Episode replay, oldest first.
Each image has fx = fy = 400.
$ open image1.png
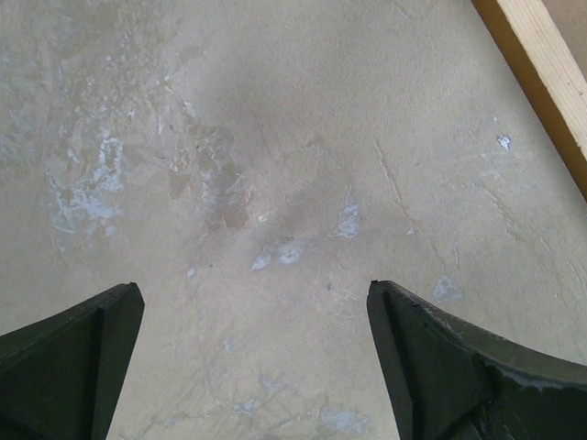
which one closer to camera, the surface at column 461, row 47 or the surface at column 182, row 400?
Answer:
surface at column 461, row 47
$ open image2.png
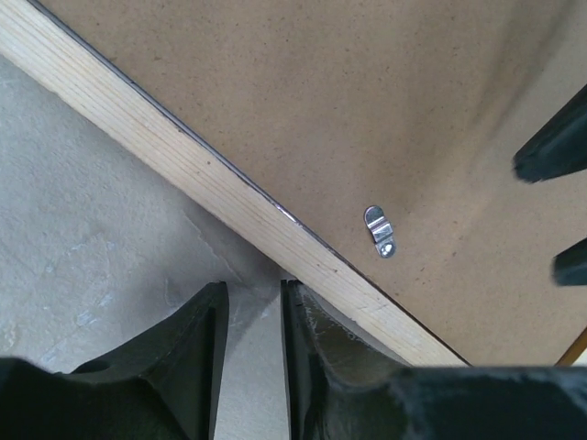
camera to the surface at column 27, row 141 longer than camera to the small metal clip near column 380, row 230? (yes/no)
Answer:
no
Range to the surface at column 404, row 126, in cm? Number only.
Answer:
14.9
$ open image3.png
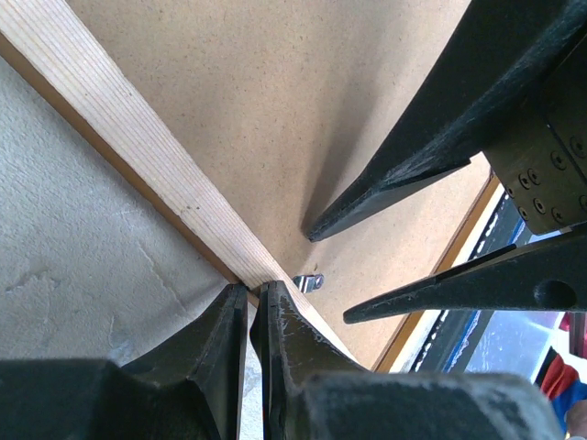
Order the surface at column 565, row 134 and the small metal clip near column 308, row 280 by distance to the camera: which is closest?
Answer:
surface at column 565, row 134
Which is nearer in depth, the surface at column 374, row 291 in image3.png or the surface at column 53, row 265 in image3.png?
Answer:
surface at column 53, row 265 in image3.png
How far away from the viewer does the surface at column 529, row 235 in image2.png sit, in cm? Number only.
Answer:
18.1
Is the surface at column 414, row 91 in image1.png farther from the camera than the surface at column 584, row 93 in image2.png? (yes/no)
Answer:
yes
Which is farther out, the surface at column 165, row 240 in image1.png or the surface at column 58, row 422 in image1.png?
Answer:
surface at column 165, row 240 in image1.png
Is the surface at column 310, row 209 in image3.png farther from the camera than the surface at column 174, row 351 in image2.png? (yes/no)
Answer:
yes
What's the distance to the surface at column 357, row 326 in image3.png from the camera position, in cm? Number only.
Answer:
22.4
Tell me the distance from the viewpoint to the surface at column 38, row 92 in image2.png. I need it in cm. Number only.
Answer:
11.4
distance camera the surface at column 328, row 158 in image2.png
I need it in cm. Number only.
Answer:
14.3
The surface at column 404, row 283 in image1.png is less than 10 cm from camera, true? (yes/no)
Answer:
no
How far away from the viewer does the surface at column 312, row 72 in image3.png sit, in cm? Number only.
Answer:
15.2
